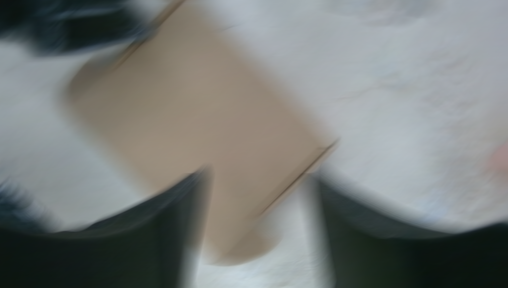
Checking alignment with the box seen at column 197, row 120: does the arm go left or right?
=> Left.
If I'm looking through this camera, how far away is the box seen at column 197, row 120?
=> Approximately 23 centimetres.
